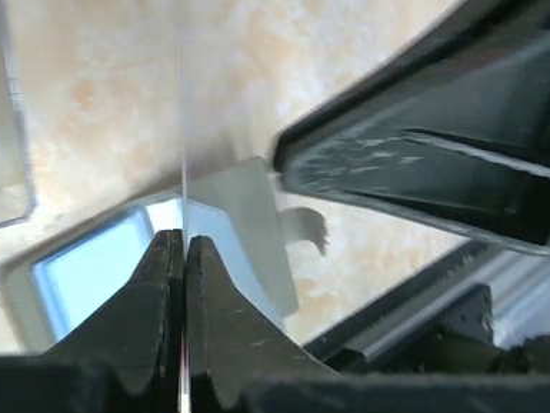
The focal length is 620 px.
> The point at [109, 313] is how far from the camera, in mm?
Depth: 93 mm.
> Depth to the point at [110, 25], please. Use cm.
It's about 30.3 cm away.
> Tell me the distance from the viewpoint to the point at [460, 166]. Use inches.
The camera is 7.3 in from the point at [460, 166].
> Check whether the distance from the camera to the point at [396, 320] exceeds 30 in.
Nope.
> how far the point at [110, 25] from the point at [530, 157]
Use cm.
Close to 21.1 cm.
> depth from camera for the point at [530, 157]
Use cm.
Around 18.2 cm.
